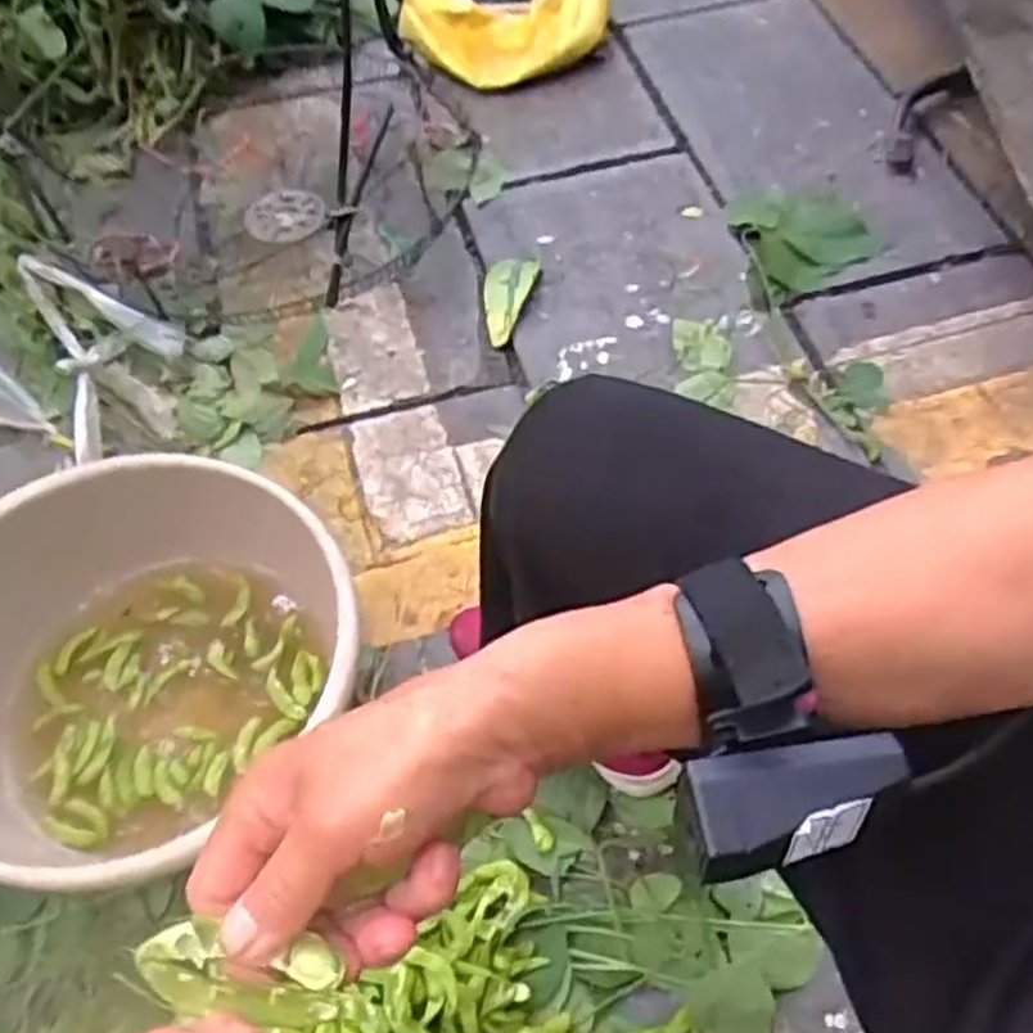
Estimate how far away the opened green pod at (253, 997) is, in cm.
28.0
